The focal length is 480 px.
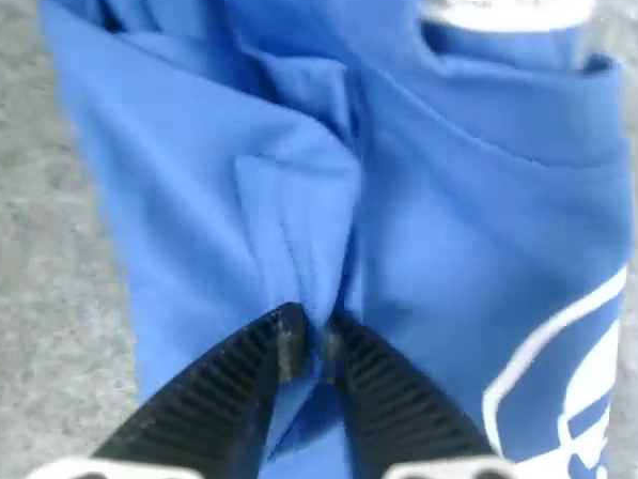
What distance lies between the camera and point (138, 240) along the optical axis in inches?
4.85

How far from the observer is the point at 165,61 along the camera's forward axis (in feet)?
0.357

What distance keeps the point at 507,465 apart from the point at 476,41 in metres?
0.074

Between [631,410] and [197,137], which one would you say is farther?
[631,410]

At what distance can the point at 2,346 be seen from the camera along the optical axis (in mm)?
145

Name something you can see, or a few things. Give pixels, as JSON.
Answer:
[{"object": "blue shirt", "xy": [466, 198]}]

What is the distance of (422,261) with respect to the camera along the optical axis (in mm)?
125

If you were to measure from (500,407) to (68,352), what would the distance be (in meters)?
0.126

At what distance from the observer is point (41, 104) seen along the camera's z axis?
123 mm

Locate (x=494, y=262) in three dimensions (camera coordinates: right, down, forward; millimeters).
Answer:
(45, 6, 122)

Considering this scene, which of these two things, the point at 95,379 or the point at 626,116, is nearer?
the point at 626,116

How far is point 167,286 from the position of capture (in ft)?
0.416

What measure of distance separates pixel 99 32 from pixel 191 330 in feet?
0.243

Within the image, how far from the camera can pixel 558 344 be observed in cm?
12.5

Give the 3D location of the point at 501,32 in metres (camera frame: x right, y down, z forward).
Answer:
(0.034, -0.038, 0.088)

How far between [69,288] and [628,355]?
173 millimetres

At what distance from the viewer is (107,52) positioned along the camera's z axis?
0.109 m
